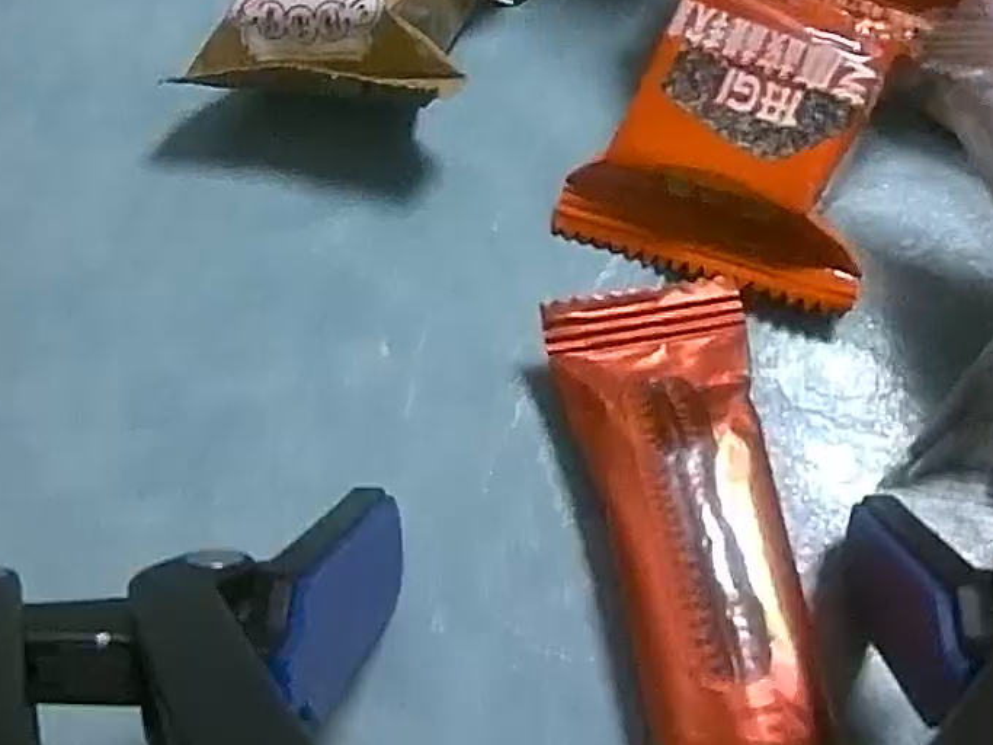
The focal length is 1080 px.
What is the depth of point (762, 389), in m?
0.177
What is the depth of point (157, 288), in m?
0.187
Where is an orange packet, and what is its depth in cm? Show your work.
Pixel: (647, 370)
Endpoints: (619, 580), (788, 543)
Apparent span = √((788 - 619)² + (580 - 543)²) = 173 px
Physical span ≈ 2.5 cm
Depth = focal length × physical span / apparent span = 1080 × 2.5 / 173 = 15.6 cm
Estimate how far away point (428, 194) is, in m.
0.199
